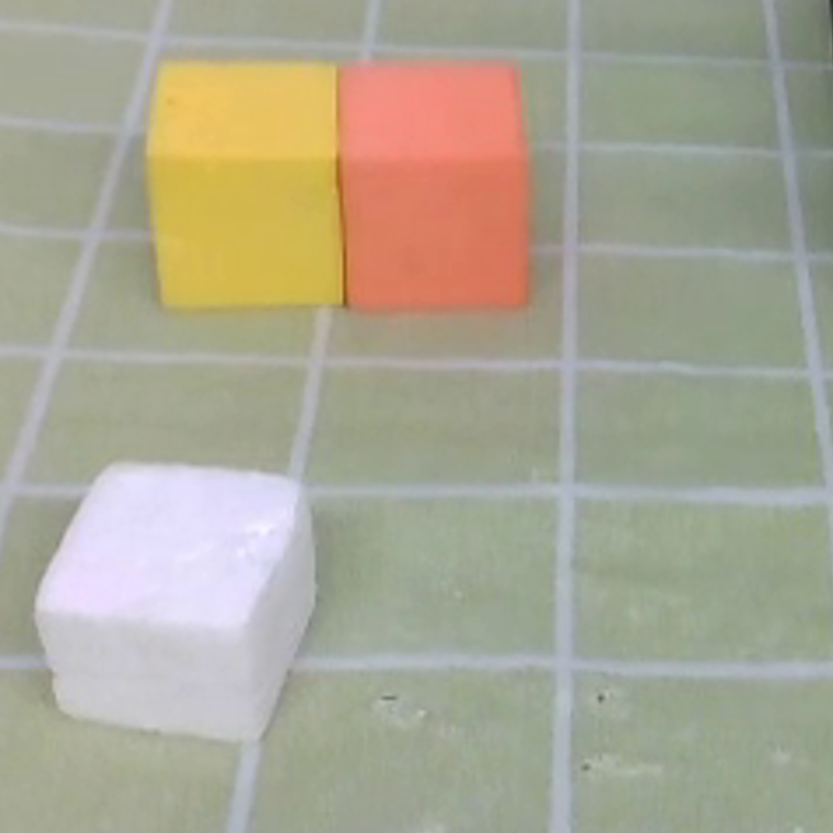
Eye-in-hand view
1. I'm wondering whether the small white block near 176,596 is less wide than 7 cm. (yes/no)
yes
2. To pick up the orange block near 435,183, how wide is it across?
3.7 cm, roughly.
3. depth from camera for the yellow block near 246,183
I'd say 41.7 cm.
